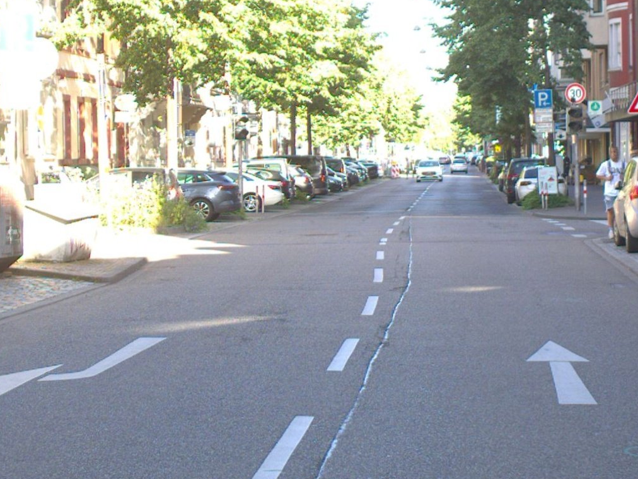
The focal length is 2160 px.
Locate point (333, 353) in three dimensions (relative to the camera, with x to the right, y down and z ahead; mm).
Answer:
(113, 930, 17756)

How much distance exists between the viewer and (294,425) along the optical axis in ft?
42.0

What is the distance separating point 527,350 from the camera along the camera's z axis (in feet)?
59.5

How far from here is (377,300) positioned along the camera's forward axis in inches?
971

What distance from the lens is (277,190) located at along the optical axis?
66.2m

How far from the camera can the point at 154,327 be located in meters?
20.4

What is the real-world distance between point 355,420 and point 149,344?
5613 millimetres

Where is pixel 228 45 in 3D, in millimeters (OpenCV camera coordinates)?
(-3079, -6549, 73373)

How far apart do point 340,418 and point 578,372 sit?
3.46 m

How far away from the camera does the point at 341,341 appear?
18.8 meters

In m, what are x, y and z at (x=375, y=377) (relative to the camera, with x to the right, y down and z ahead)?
(0.41, 1.01, 15.93)

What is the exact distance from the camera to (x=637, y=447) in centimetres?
1199

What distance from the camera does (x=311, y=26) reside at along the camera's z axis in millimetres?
74190

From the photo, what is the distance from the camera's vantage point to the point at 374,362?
55.5 ft
